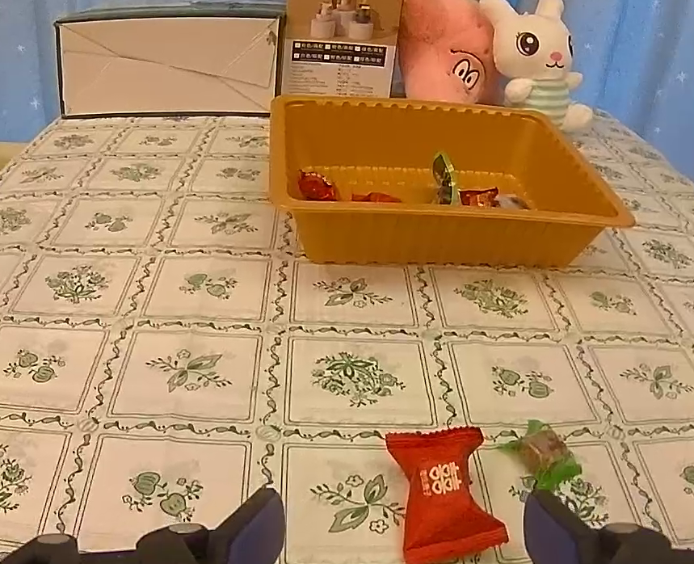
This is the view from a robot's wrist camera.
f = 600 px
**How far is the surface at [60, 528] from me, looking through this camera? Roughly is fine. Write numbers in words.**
twenty-five centimetres

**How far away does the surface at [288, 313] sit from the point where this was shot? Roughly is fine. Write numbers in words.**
forty centimetres

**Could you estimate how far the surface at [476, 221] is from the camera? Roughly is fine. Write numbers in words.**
forty-two centimetres

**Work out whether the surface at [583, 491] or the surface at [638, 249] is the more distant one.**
the surface at [638, 249]

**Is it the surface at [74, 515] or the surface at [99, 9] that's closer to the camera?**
the surface at [74, 515]

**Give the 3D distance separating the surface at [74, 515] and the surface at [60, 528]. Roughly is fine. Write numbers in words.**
one centimetre

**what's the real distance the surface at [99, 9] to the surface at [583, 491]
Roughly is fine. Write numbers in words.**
seventy-four centimetres

